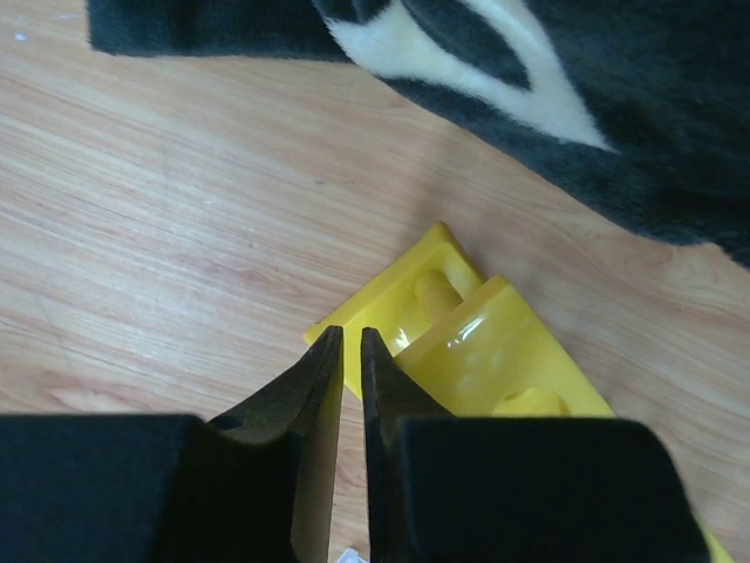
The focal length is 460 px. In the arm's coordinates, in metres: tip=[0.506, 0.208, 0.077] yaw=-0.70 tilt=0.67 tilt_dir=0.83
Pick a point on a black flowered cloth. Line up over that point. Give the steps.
Black flowered cloth: at (586, 104)
Spot straight below the gripper: (352, 305)
Error right in the picture: about 0.058 m
Error up in the picture: about 0.069 m
Picture right, in the arm's axes = (cos(yaw), sin(yaw)) = (cos(-0.70), sin(-0.70)) = (0.765, -0.644)
Picture up, in the arm's axes = (-sin(yaw), cos(yaw)) = (0.644, 0.765)
Move = error right * picture right + error up * picture up = 0.058 * (0.765, -0.644) + 0.069 * (0.644, 0.765) = (0.089, 0.015) m
Goal = tip + move = (0.506, 0.208) + (0.089, 0.015) = (0.595, 0.223) m
Distance to move = sqrt(0.089^2 + 0.015^2) = 0.090 m
Lined up before moving (within 0.02 m)? 0.090 >= 0.02, so no
